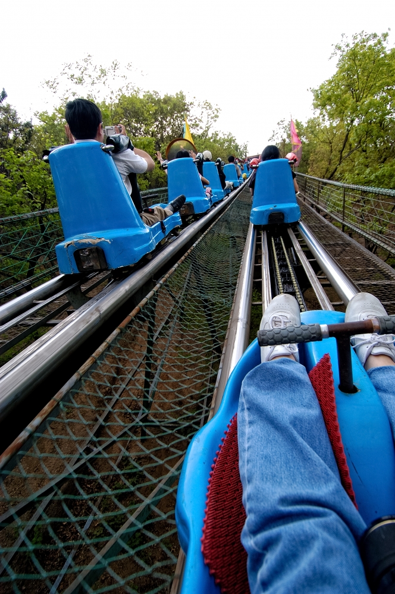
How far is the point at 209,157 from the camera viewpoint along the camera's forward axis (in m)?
6.01

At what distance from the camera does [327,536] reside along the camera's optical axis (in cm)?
43

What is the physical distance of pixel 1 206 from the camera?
3.69m

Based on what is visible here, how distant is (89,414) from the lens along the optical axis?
2363 mm

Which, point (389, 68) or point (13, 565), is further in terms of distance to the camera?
point (389, 68)

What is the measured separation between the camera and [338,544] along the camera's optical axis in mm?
422

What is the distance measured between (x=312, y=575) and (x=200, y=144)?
2101 centimetres

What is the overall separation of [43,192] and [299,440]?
4818mm

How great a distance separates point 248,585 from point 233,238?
4074 mm

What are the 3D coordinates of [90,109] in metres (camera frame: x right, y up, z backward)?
(-0.72, 1.26, -1.93)

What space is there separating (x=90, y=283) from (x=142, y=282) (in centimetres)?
124

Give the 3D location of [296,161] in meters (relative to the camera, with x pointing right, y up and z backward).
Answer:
(1.35, 1.85, -3.92)

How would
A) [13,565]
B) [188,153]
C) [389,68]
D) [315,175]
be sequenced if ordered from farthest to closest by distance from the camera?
[315,175]
[389,68]
[188,153]
[13,565]

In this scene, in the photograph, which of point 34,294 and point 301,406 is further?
point 34,294

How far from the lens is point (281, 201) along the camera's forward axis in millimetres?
4004

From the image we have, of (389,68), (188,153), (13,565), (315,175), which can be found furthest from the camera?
(315,175)

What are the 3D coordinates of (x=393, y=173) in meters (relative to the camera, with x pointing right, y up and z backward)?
(5.05, 3.18, -7.41)

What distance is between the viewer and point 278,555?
1.39 ft

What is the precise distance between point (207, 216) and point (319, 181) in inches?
135

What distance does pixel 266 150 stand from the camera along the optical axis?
432 cm

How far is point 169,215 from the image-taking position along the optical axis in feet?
10.2

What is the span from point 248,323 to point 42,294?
1.32 metres
